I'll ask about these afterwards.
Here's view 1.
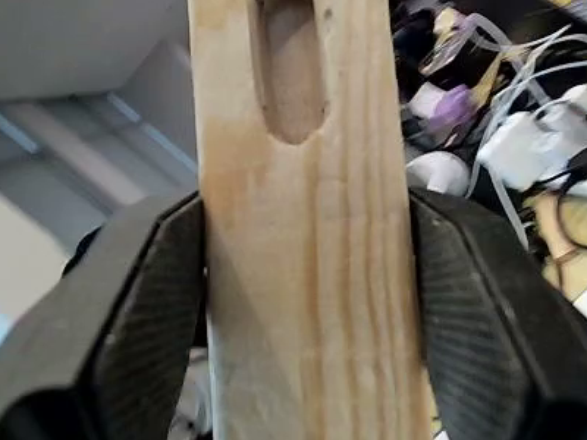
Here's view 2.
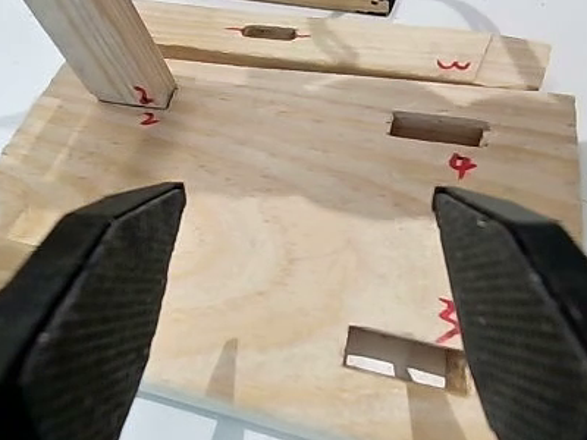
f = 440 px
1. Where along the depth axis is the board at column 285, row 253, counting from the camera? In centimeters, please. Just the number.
15.8
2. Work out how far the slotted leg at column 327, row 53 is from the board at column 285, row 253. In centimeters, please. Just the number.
11.2
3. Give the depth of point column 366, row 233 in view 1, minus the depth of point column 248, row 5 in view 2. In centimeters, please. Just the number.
-19.3
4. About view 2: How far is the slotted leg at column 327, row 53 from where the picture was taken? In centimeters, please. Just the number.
21.5
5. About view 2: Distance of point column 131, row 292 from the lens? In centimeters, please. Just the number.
7.7
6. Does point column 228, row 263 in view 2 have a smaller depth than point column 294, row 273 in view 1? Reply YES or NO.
NO
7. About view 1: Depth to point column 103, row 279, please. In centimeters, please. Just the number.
6.4
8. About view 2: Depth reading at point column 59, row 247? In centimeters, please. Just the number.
6.8
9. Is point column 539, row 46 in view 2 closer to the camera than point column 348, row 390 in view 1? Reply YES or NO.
NO
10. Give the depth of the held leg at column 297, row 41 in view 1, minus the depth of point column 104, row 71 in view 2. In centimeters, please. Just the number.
-10.3
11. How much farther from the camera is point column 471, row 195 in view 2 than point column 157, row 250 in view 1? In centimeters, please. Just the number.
2.1
